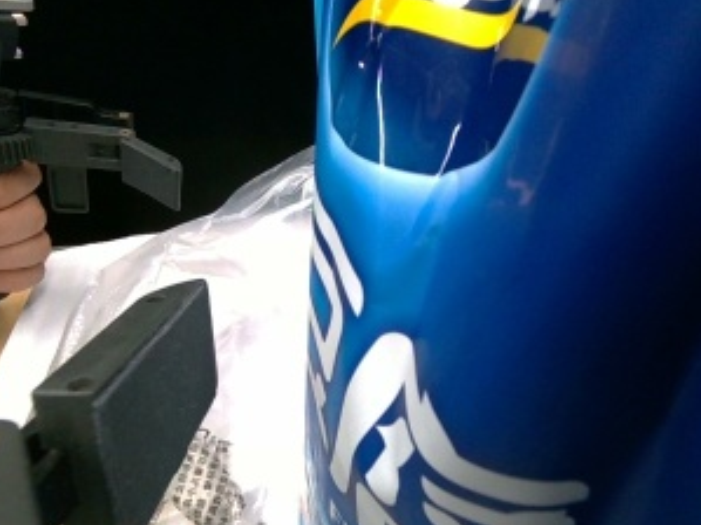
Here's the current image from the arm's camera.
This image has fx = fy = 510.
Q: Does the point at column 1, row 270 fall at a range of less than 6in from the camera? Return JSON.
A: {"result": false}
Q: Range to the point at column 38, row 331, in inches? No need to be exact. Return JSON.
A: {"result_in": 12}
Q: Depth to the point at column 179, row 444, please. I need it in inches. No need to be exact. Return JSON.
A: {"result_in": 3}
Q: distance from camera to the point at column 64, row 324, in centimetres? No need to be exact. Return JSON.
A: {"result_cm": 31}
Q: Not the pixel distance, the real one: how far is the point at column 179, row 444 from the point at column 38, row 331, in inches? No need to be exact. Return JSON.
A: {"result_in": 11}
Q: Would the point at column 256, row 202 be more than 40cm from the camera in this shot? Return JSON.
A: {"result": false}
